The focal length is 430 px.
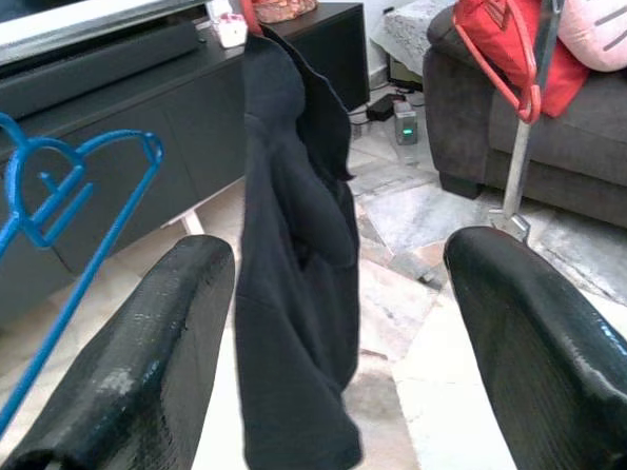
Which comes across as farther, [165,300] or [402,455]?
[402,455]

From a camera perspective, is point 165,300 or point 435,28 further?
point 435,28

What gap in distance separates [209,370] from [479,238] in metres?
0.063

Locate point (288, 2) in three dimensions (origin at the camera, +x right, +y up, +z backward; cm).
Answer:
(-7.8, 71.9, -131.0)

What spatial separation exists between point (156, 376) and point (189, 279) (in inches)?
0.82

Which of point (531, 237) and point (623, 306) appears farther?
point (531, 237)

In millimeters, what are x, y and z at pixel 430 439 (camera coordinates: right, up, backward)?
(228, -400, -834)

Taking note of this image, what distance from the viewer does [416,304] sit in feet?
3.561

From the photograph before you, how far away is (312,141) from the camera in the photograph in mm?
379

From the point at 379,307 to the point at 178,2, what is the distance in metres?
0.909

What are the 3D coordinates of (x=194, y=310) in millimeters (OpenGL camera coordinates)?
(-20, -13, -72)

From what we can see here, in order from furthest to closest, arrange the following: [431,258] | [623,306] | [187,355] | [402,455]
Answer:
[431,258] → [623,306] → [402,455] → [187,355]

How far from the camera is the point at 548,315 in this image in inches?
2.57

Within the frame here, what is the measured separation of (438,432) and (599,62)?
0.832 meters

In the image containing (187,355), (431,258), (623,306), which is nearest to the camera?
(187,355)

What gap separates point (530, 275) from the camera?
75 mm

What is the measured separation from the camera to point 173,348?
63 mm

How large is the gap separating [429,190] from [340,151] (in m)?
1.126

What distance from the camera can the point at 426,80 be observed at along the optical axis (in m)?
1.223

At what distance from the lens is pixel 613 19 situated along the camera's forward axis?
84.2cm

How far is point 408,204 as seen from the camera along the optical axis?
55.17 inches

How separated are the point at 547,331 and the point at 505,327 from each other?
12 millimetres

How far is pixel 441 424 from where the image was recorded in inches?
33.57
